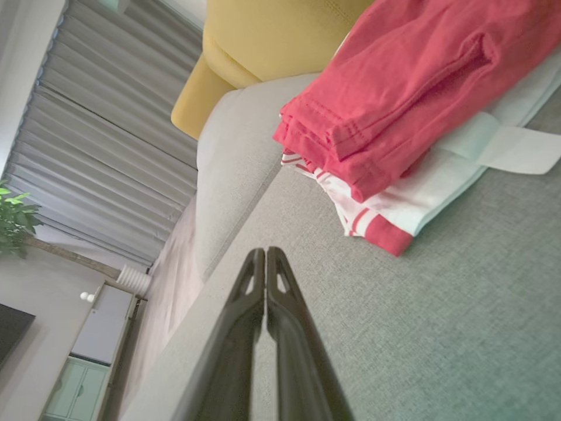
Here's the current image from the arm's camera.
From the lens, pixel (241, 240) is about 0.40 m away.
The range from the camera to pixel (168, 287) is 2.43 m.
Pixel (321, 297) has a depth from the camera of 0.20 m.
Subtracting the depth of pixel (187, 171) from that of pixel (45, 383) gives -1.71 m.
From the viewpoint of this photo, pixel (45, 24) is 2.77 m away.
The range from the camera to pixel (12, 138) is 3.00 m.
